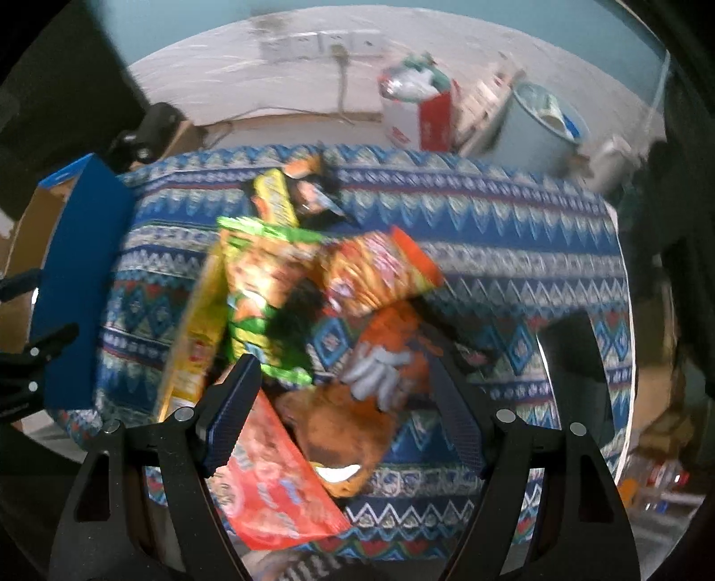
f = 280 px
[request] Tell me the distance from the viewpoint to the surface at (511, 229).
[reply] 24.4 cm.
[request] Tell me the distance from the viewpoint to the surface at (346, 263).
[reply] 19.9 cm.
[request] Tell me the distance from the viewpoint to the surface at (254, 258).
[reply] 18.2 cm.
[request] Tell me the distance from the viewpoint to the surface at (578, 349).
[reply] 19.9 cm.
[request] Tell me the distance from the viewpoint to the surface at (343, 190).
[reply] 26.6 cm.
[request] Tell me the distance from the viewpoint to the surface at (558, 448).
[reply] 5.3 cm.
